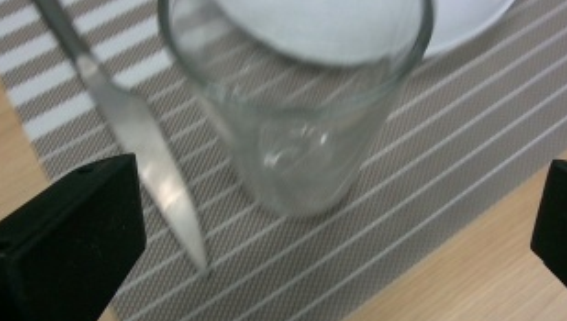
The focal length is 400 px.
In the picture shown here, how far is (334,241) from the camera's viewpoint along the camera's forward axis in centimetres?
17.9

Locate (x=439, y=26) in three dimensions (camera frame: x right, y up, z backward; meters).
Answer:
(0.080, 0.068, -0.198)

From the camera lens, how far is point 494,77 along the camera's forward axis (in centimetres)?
20.2

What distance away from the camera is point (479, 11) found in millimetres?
199

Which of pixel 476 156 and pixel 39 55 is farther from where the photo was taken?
pixel 39 55

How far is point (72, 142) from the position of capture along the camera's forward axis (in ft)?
0.653

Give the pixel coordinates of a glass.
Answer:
(298,85)

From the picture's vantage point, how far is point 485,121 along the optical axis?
195 mm

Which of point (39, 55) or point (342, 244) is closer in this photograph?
point (342, 244)

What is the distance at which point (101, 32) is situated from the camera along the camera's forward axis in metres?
0.219

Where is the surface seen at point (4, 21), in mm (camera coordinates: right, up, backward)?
(-153, 77, -224)

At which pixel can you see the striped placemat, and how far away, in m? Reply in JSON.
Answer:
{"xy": [463, 149], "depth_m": 0.191}

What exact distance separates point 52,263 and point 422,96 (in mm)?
181

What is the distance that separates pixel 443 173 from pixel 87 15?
0.678 feet

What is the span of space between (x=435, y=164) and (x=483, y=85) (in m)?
0.052

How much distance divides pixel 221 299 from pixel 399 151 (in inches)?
4.20

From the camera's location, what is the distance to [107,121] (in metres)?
0.200

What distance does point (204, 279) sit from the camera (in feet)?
0.578

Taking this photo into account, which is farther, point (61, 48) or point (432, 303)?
point (61, 48)
